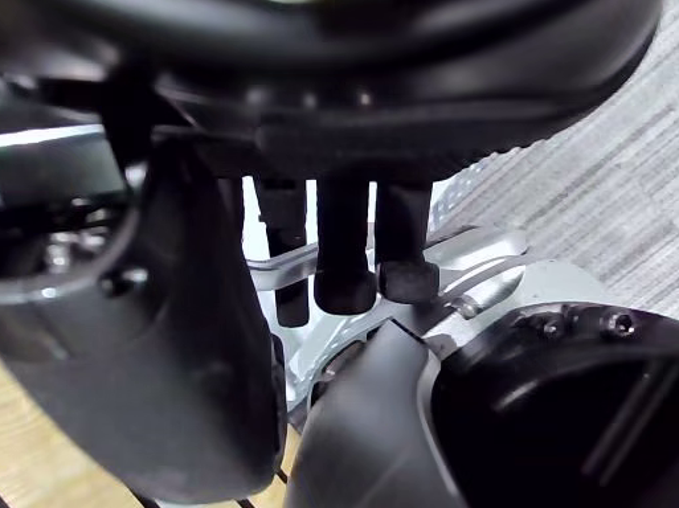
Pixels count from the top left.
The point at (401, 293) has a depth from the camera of 12 centimetres.
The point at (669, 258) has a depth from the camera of 61 centimetres.
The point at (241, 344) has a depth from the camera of 8 centimetres.
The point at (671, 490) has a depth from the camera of 6 centimetres.
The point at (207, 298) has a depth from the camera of 7 centimetres.
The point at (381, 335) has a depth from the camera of 13 centimetres.
